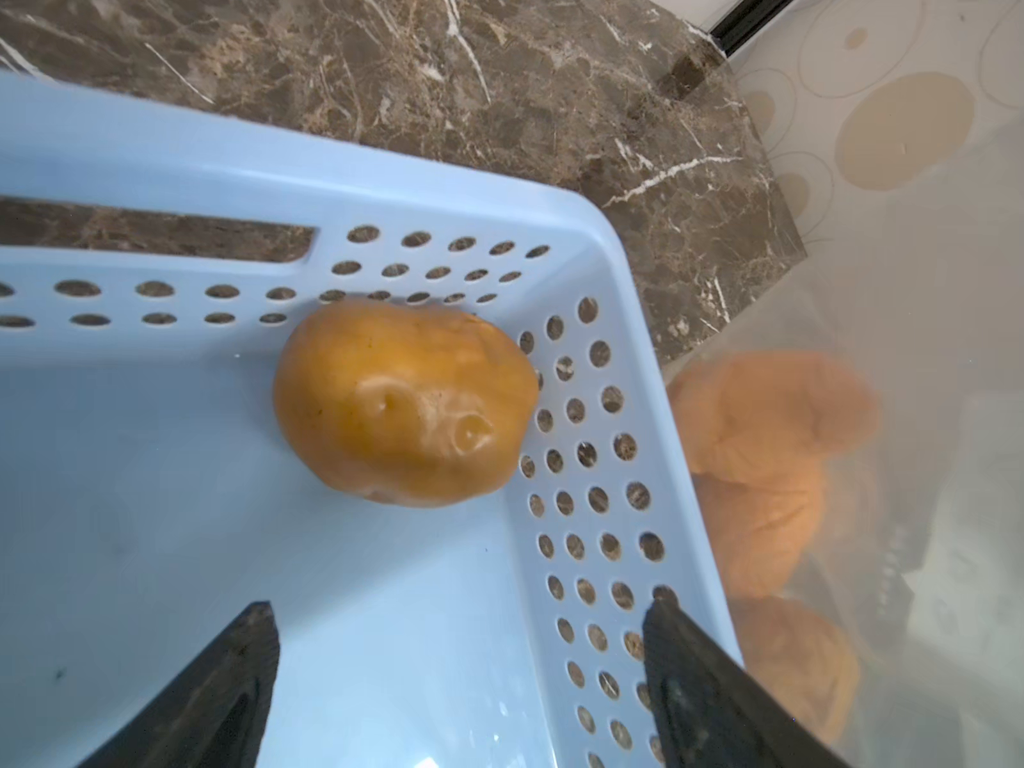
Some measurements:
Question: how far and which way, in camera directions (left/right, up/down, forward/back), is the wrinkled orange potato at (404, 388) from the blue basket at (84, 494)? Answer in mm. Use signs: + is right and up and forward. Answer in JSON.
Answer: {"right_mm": 87, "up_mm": 27, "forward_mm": 2}

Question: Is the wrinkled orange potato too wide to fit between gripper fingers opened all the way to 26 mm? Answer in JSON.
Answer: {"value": true}

